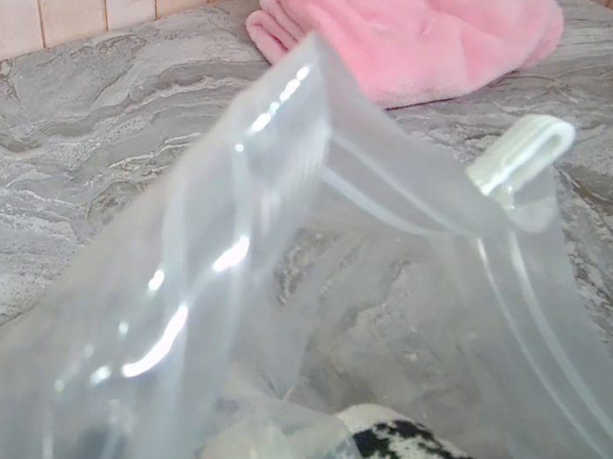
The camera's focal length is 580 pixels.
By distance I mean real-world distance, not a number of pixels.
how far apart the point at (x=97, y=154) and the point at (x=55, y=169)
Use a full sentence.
The distance of the point at (x=97, y=154) from the point at (x=55, y=169) is about 3.7 centimetres.
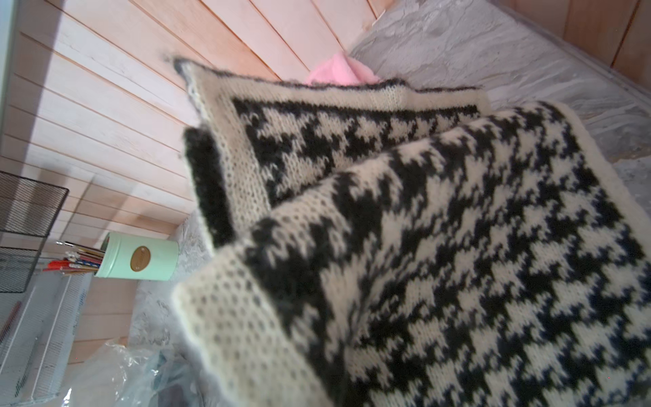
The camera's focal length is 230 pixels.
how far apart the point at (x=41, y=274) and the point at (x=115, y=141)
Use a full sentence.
The distance of the point at (x=41, y=274) from the point at (x=115, y=141) is about 50.9 centimetres.
